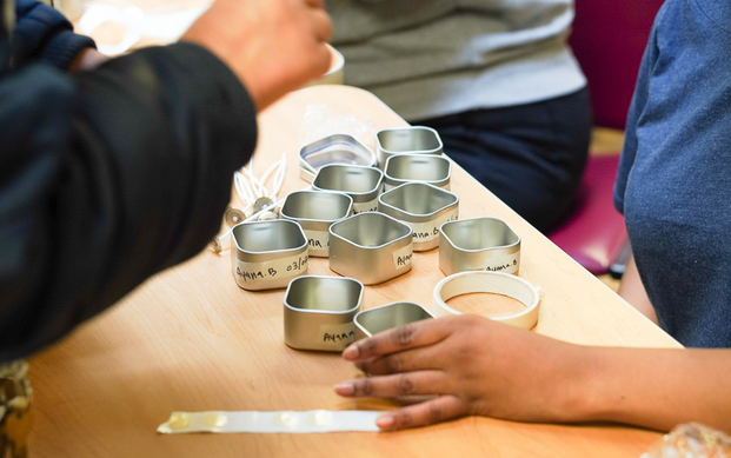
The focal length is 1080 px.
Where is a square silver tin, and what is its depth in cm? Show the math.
Location: (370, 247)
Endpoints: (330, 245), (412, 250)
Span in the image = sqrt((412 - 330)^2 + (250 - 245)^2) = 82 px
True span ≈ 8.3 cm
Distance from the camera = focal length * true span / span in the image = 1080 * 8.3 / 82 = 109.3 cm
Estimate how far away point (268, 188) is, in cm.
125.3
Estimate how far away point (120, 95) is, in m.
0.75
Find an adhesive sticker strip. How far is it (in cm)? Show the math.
Location: (268, 422)
Endpoints: (158, 426), (381, 412)
Span in the image = sqrt((381 - 158)^2 + (426 - 412)^2) = 223 px
True span ≈ 19.0 cm
Distance from the camera = focal length * true span / span in the image = 1080 * 19.0 / 223 = 92.0 cm
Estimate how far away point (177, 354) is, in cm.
98.6
